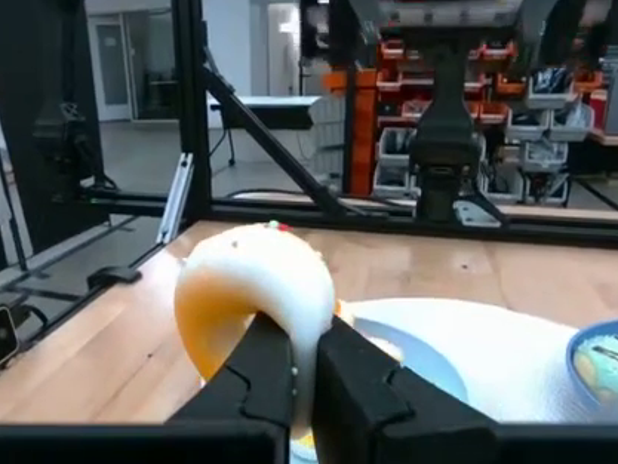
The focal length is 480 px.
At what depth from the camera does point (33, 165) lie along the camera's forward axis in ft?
8.759

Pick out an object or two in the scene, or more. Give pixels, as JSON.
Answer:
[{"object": "small yellow toy donut ring", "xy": [254, 307]}]

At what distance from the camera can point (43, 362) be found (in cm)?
38.3

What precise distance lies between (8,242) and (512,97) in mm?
2664

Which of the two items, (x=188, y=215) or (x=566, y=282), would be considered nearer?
(x=566, y=282)

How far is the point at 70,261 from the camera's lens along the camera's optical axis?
2.831 metres

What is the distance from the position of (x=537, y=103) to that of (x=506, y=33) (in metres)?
2.037

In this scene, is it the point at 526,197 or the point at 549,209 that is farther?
the point at 526,197

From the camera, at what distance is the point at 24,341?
0.399 meters

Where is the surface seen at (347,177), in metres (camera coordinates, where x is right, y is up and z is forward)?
(0.199, 0.298, 2.674)

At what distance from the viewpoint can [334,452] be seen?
7.7cm

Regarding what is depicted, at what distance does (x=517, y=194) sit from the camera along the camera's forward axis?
226.9 cm

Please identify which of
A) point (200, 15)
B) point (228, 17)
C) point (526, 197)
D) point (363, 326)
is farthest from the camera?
point (228, 17)

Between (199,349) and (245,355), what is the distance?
36 mm

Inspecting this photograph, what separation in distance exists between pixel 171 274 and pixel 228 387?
523 mm

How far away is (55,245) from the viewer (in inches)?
115.43

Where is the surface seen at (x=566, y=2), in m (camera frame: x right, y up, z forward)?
(0.138, 0.125, 0.281)

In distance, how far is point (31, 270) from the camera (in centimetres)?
267.6
